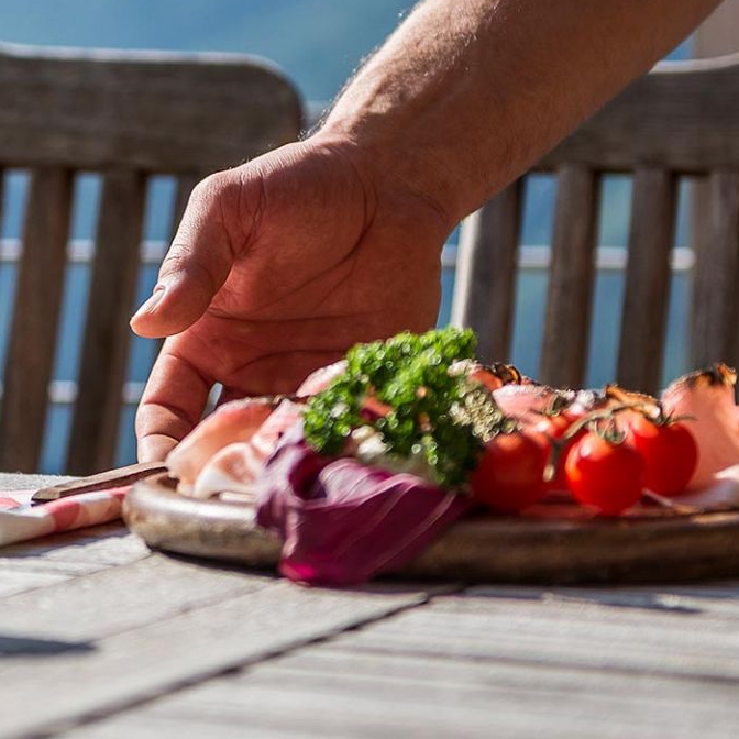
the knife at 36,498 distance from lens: 1.173 meters.
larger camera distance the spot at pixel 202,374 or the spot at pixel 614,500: The spot at pixel 202,374.
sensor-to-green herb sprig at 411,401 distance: 1.046 meters.
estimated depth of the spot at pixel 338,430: 1.054 meters.
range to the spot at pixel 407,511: 1.024 meters.
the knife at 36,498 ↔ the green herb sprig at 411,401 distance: 0.190 meters.
